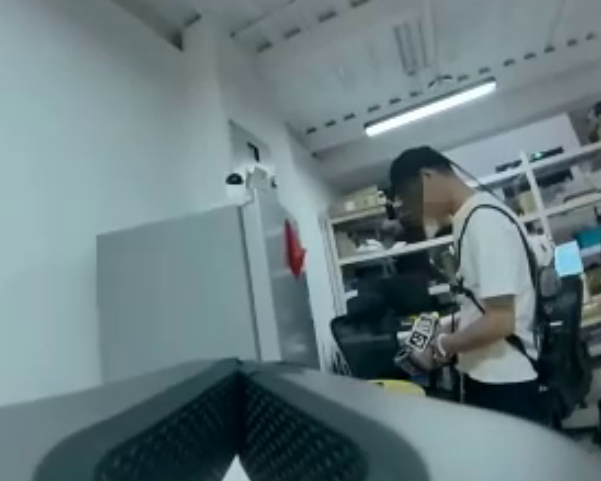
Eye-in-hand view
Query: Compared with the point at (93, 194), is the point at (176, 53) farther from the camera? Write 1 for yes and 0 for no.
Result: 1
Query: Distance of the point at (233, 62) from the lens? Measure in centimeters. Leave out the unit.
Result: 184.8
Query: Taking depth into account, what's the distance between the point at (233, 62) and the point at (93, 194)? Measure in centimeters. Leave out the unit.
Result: 130.5
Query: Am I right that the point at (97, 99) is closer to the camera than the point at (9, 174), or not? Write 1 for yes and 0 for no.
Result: 0
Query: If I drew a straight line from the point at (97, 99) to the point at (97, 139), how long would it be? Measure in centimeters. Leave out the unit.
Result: 18.3
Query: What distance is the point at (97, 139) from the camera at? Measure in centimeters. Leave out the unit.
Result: 107.7
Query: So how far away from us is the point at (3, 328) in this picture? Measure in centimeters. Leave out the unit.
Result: 67.3
